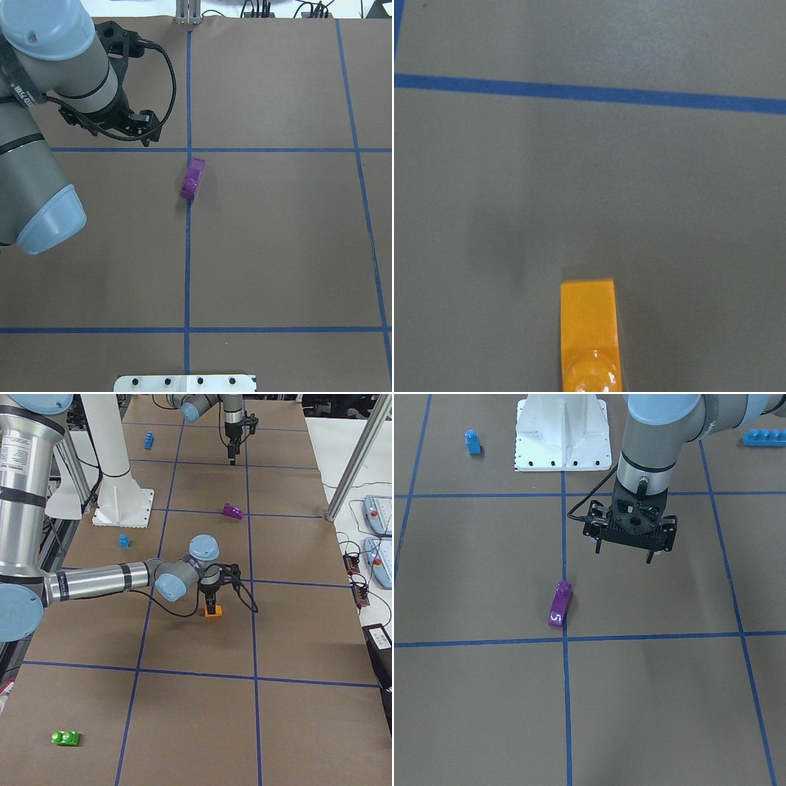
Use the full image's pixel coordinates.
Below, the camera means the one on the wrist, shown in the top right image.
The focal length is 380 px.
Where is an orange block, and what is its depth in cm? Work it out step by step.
Location: (590, 321)
Edges: (561, 339), (617, 336)
Size in the image = √((617 − 561)² + (339 − 336)²) = 56 px
Physical size ≈ 3.0 cm
Distance from the camera = focal length × physical size ÷ size in the image = 380 × 3.0 ÷ 56 = 20.4 cm
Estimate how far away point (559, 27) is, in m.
0.260
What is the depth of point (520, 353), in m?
0.239
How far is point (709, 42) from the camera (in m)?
0.251
